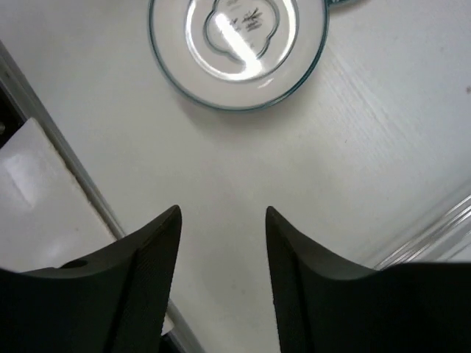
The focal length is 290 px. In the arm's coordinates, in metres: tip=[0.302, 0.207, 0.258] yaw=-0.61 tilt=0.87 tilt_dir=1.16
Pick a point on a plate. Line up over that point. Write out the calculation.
Plate: at (232, 54)
Going straight down, the gripper lands at: (273, 185)
Offset right in the picture ≈ -0.056 m
Offset up in the picture ≈ 0.177 m
Picture right, in the arm's axes = (cos(yaw), sin(yaw)) = (cos(-0.61), sin(-0.61)) = (0.820, -0.573)
Picture up, in the arm's axes = (-sin(yaw), cos(yaw)) = (0.573, 0.820)
Move = offset right · picture right + offset up · picture up = -0.056 · (0.820, -0.573) + 0.177 · (0.573, 0.820) = (0.056, 0.177) m
Target = tip + move = (0.302, 0.207) + (0.056, 0.177) = (0.358, 0.384) m
Distance to move = √(0.056² + 0.177²) = 0.186 m
Lined up before the move (within 0.02 m)? 0.186 ≥ 0.02, so no
